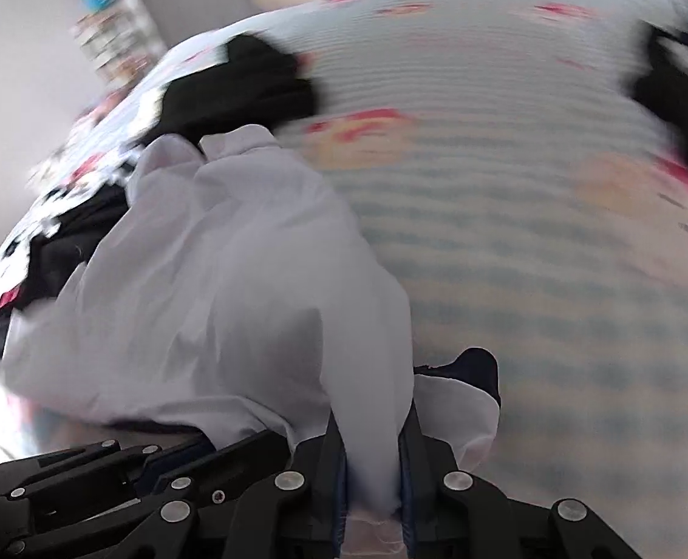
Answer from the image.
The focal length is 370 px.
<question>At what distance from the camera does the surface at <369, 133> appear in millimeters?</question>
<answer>349 mm</answer>
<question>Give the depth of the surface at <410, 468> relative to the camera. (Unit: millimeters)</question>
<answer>79 mm</answer>
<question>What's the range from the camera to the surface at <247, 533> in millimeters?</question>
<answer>57 mm</answer>
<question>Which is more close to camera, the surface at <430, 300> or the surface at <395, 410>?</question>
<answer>The surface at <395, 410></answer>
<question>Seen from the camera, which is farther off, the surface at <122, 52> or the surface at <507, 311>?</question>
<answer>The surface at <122, 52></answer>
